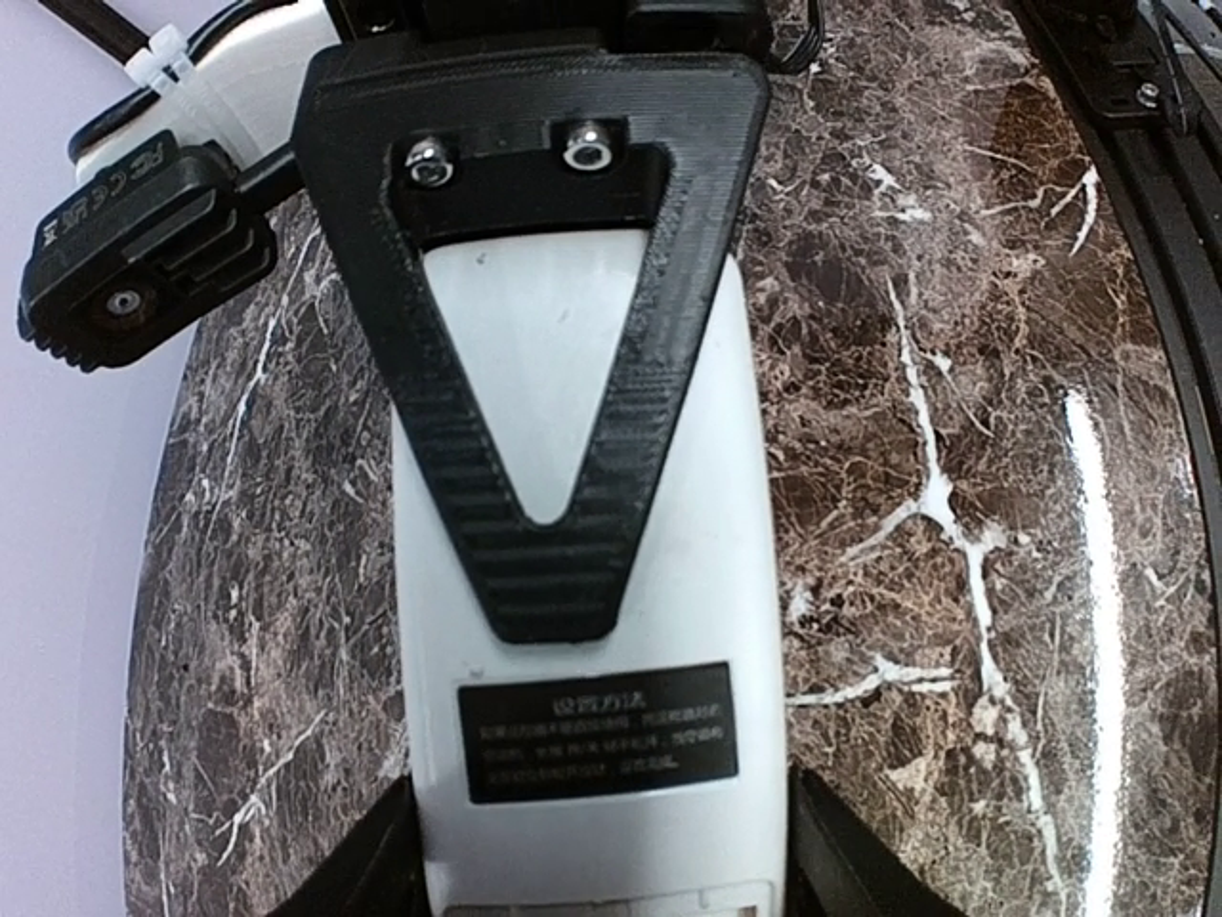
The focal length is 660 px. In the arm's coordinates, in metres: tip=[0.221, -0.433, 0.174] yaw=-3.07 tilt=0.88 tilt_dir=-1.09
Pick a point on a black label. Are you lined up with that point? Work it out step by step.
Black label: at (642, 730)
Going straight down, the gripper lands at: (611, 808)
Error right in the picture ≈ 0.011 m
Error up in the picture ≈ 0.013 m
Picture right, in the arm's axes = (cos(yaw), sin(yaw)) = (cos(-3.07), sin(-3.07)) = (-0.997, -0.072)
Picture up, in the arm's axes = (-sin(yaw), cos(yaw)) = (0.072, -0.997)
Move = error right * picture right + error up * picture up = 0.011 * (-0.997, -0.072) + 0.013 * (0.072, -0.997) = (-0.010, -0.014) m
Target = tip + move = (0.221, -0.433) + (-0.010, -0.014) = (0.211, -0.447) m
Length of the move = sqrt((-0.010)^2 + (-0.014)^2) = 0.017 m
Lined up (within 0.02 m)? 0.017 < 0.02, so yes
